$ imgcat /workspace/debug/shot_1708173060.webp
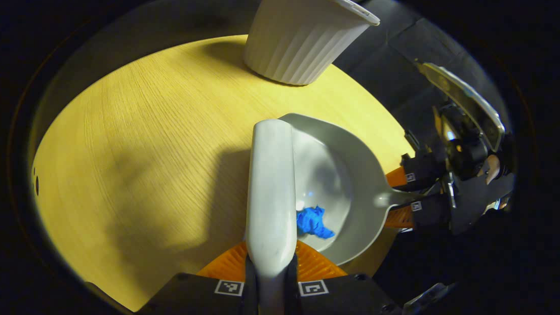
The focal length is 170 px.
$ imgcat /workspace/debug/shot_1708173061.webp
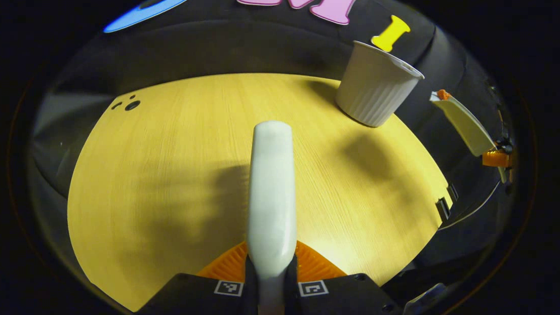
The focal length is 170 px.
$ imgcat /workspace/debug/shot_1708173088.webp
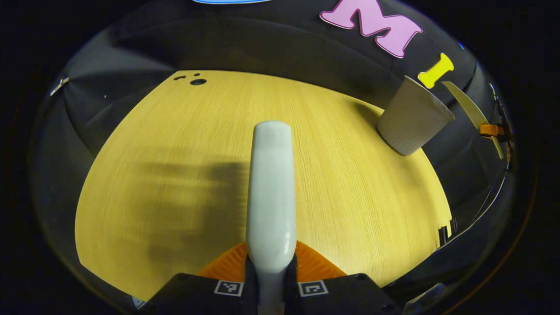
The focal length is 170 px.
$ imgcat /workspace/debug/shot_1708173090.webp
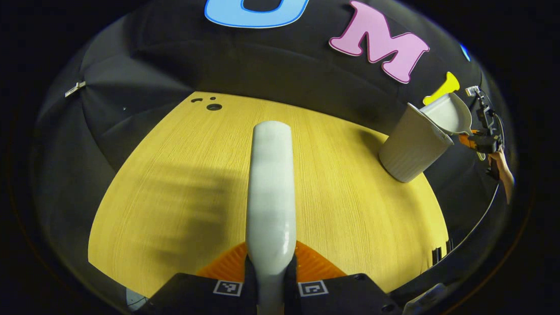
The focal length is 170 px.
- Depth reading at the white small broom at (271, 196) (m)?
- About 0.11 m.
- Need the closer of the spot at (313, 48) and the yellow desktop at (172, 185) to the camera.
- The yellow desktop at (172, 185).
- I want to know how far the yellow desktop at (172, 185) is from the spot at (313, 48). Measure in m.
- About 0.57 m.
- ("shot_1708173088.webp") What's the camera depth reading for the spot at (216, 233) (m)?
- About 0.17 m.
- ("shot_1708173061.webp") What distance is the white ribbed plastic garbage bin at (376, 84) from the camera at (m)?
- About 0.29 m.
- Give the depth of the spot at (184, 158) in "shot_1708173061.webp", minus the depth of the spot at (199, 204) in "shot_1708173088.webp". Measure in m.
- 0.04 m.
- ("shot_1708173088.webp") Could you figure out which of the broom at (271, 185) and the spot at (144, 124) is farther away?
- The spot at (144, 124).
